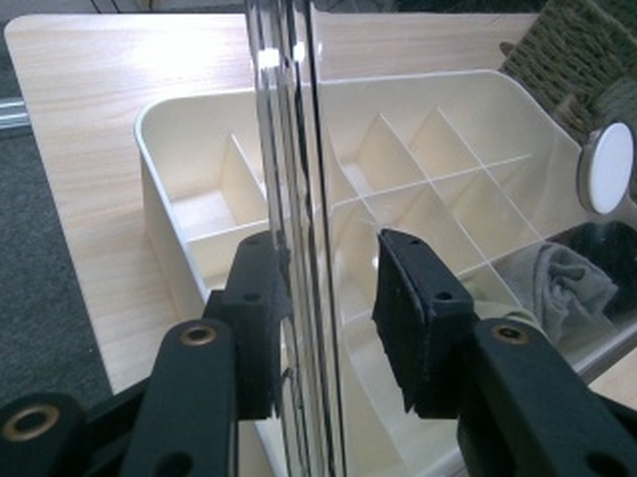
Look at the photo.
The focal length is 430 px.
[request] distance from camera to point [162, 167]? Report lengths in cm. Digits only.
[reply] 23.9
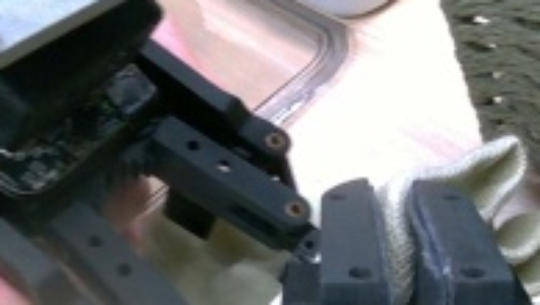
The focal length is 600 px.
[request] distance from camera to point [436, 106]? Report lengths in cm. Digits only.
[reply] 22.9
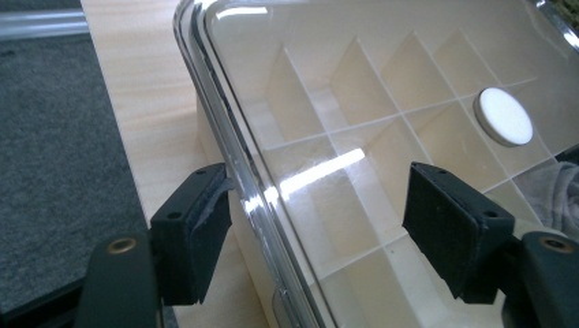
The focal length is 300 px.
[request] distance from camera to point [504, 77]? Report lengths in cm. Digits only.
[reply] 27.1
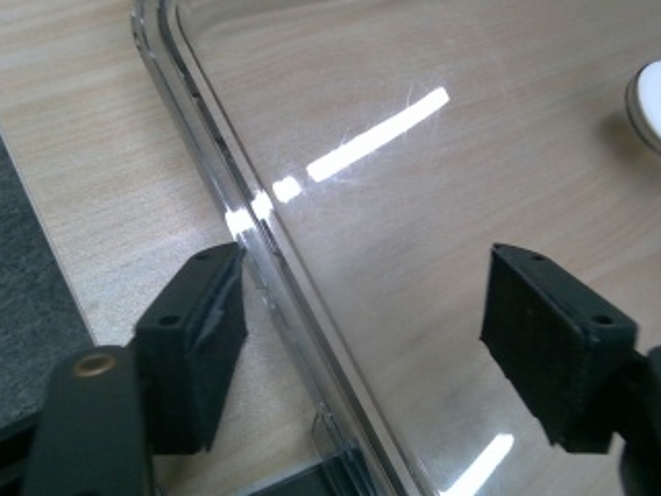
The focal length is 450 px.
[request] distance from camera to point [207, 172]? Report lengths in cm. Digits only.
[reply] 11.5
